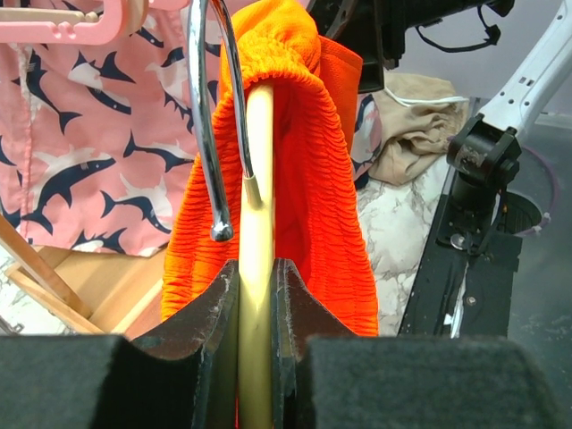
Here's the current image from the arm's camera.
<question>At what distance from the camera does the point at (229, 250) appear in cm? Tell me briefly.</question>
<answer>Looks like 17.0cm.</answer>
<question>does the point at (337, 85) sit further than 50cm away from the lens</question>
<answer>No</answer>
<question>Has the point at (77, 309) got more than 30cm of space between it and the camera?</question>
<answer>Yes</answer>
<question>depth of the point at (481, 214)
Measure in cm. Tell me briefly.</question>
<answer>59.6cm, roughly.</answer>
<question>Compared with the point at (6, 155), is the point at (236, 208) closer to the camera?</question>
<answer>Yes</answer>
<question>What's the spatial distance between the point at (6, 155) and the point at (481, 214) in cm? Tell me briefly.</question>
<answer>71.1cm</answer>
